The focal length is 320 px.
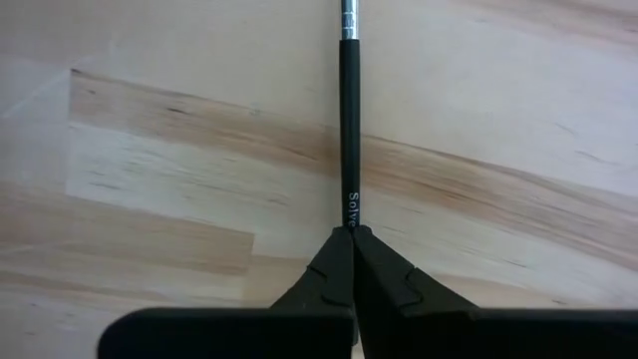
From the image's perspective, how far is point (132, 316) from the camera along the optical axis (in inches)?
1.37

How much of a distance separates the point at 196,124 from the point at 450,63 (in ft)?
0.296

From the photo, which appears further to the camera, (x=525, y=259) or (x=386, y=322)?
(x=525, y=259)

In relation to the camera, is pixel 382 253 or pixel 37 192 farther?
pixel 37 192

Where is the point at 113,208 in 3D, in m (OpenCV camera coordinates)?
(-0.081, 0.010, 0.124)

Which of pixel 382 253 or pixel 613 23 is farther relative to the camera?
pixel 613 23

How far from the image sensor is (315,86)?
0.364 feet

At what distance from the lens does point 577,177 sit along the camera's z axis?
4.59 inches

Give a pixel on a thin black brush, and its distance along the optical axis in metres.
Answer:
(348, 119), 0.108 metres

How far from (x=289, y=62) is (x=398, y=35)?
37mm

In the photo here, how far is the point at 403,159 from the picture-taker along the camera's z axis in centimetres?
11.7

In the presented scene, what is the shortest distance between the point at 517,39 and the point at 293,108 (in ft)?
0.256

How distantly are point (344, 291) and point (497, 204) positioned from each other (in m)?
0.084

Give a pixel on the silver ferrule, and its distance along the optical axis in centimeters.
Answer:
(348,18), 10.3 centimeters

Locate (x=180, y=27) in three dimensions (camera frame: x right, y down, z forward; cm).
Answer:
(-4.7, -5.2, 10.7)

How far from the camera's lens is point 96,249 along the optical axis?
0.424 feet

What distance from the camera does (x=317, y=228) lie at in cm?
12.5

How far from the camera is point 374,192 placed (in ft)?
0.396

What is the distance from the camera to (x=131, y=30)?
0.354ft
